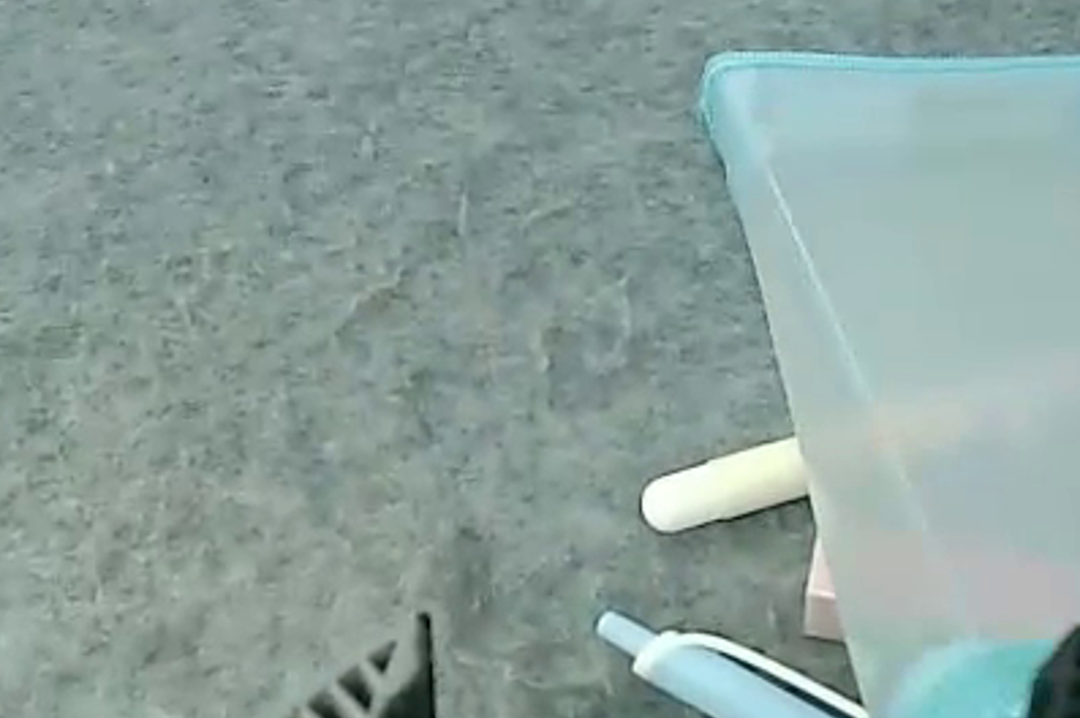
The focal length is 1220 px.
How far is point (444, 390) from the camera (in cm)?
25.7
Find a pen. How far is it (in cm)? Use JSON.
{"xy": [779, 705], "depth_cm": 20.2}
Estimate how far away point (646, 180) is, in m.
0.287
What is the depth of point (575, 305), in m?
0.267
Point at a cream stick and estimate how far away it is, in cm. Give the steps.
Position in the image: (727, 490)
Opposite edges: (644, 511), (803, 465)
Size in pixels = sqrt((803 - 644)^2 + (511 - 465)^2) = 166 px
Physical size: about 3.1 cm
Distance from the camera = focal length * physical size / size in pixels = 1220 * 3.1 / 166 = 22.8 cm
